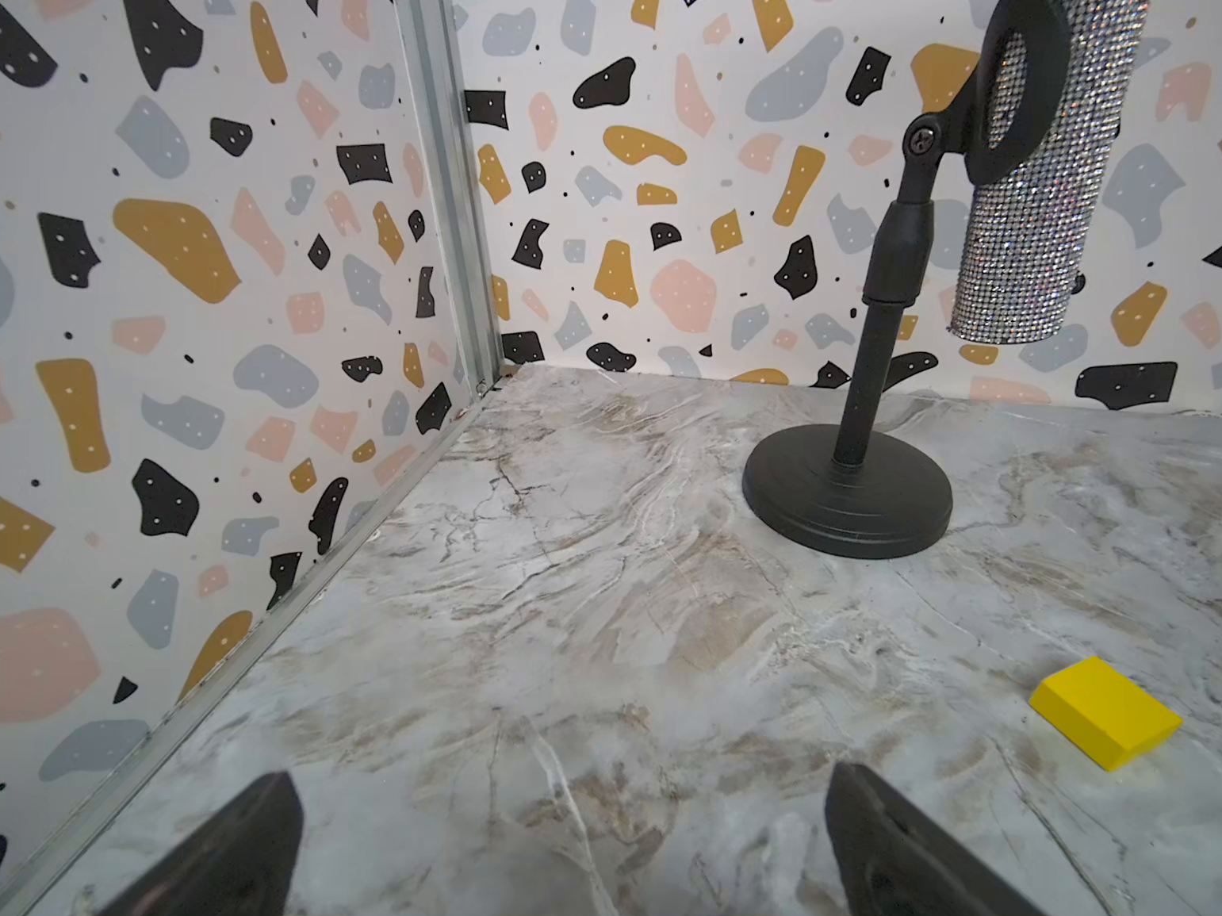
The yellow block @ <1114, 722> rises 0.015 m from the table.
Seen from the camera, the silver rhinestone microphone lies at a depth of 0.207 m.
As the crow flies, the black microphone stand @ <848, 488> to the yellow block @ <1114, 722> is 0.143 m.
